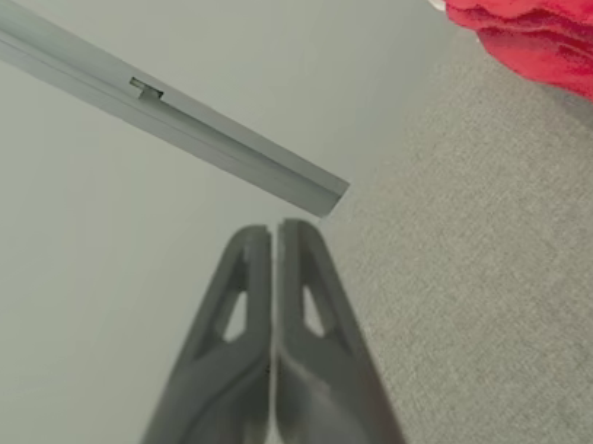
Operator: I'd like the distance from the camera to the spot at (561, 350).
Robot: 23.5 centimetres
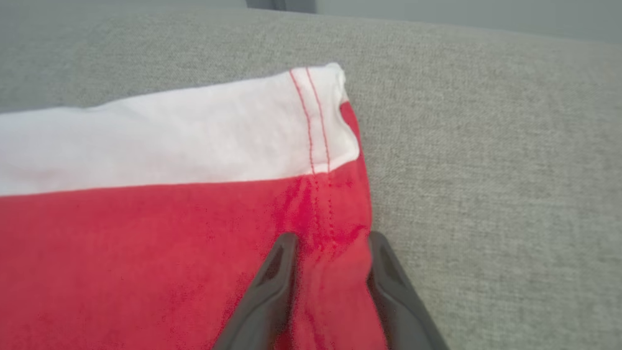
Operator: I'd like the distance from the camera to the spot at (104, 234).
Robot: 10.7 centimetres
